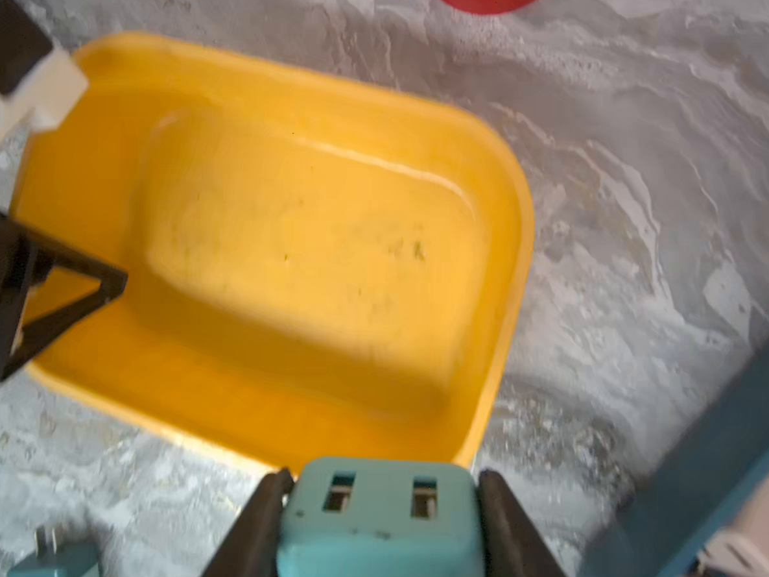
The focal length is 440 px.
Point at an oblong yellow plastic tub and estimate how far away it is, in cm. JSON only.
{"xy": [521, 246], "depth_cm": 17.8}
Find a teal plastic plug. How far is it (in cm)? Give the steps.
Position in the image: (378, 534)
Edges: (276, 551), (484, 551)
Span in pixels = 484 - 276 = 208 px
Real span ≈ 3.5 cm
Depth = focal length * real span / span in pixels = 440 * 3.5 / 208 = 7.4 cm
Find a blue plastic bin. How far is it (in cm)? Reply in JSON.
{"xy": [763, 440], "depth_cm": 17.1}
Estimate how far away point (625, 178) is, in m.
0.231
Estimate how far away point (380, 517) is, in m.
0.076
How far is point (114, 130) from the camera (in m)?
0.251
